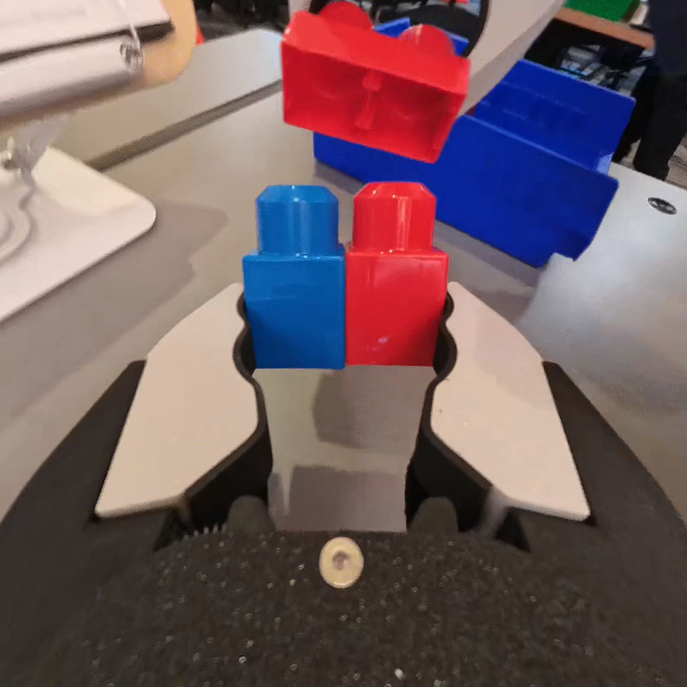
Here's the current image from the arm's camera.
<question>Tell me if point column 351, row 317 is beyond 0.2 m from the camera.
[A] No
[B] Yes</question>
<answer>A</answer>
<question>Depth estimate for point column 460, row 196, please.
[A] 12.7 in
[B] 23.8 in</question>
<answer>A</answer>
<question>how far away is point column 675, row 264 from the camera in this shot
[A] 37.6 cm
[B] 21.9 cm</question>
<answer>A</answer>
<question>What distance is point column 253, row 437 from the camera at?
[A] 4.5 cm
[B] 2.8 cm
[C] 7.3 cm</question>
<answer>C</answer>
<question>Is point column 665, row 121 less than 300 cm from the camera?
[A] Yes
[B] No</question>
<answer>A</answer>
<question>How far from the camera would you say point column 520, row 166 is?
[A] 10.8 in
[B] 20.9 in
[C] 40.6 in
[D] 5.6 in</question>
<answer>A</answer>
